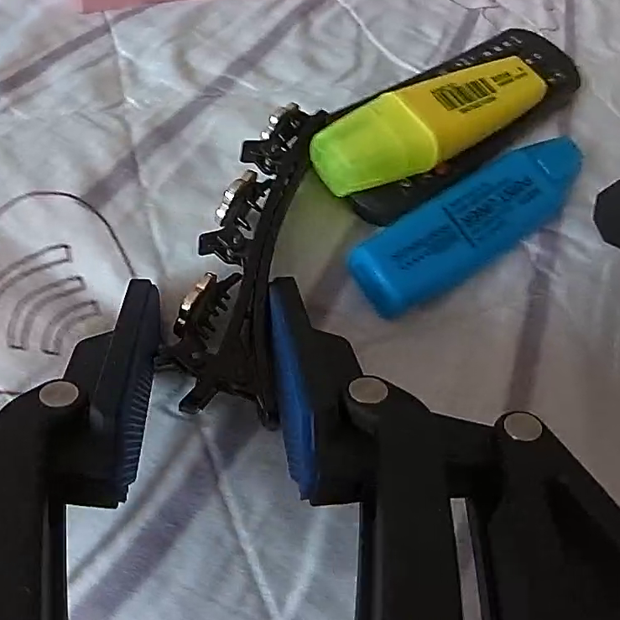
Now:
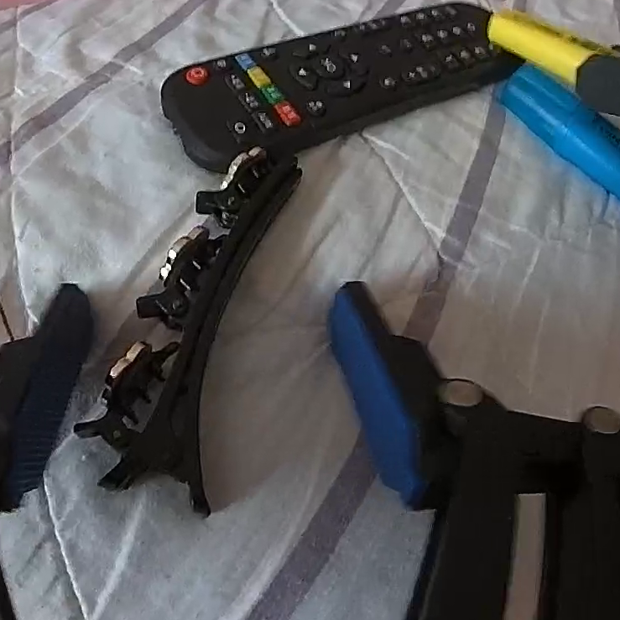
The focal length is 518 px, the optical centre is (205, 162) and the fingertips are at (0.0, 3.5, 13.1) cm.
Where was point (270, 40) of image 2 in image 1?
[367, 63]
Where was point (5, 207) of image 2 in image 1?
[145, 224]
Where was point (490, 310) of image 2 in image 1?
[580, 322]
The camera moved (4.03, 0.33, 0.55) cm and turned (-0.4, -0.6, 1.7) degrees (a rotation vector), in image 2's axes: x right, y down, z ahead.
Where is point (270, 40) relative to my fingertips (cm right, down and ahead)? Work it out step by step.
Match in image 1: (367, 63)
Lens distortion: small
Corrected for the turn = (367, 63) rotated by (0.4, 0.6, -1.7) degrees = (370, 54)
Disparity in x = 370 − 270 = 100 px
Pixels from centre = 370 − 205 = 165 px
Depth = (focal length × move right − pixels from centre × move ahead) / disparity = (518 × 4.03 − 165 × 0.55) / 100 = (2087.54 − 90.75) / 100 = 1996.79 / 100 = 20.0 cm
Right of the camera = (x − centre x) × depth / focal length = (270 − 205) × 20.0 / 518 = 2.5 cm
Down from the camera = (y − centre y) × depth / focal length = (40 − 162) × 20.0 / 518 = -4.7 cm
From the fingertips = (right, down, depth) − fingertips = (2.5, -4.7, 20.0) − (0.0, 3.5, 13.1) = (2.5, -8.2, 6.9) cm
Between the fingers? no
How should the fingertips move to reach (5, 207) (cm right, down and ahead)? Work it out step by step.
Match in image 1: (145, 224)
Lens distortion: small
Corrected for the turn = (145, 224) rotated by (0.4, 0.6, -1.7) degrees = (152, 222)
Disparity in x = 152 − 5 = 147 px
Pixels from centre = 152 − 205 = -53 px
Depth = (focal length × move right − pixels from centre × move ahead) / disparity = (518 × 4.03 − (-53) × 0.55) / 147 = (2087.54 − (-29.15)) / 147 = 2116.69 / 147 = 14.4 cm
Right of the camera ≈ -5.9 cm
Down from the camera ≈ 1.3 cm
From the fingertips = (right, down, depth) − fingertips = (-5.9, 1.3, 14.4) − (0.0, 3.5, 13.1) = (-5.9, -2.2, 1.3) cm
Between the fingers? no
